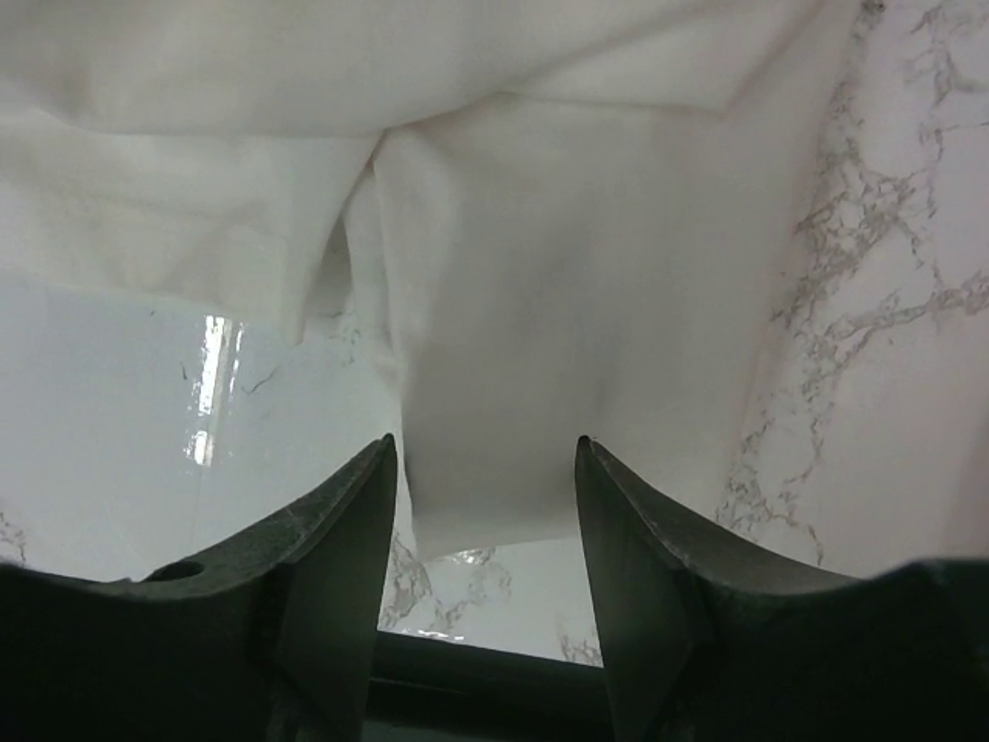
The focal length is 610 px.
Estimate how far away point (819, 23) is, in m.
0.164
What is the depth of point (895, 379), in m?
0.201
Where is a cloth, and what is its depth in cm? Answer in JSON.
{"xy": [561, 181], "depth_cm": 15.7}
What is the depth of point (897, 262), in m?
0.191
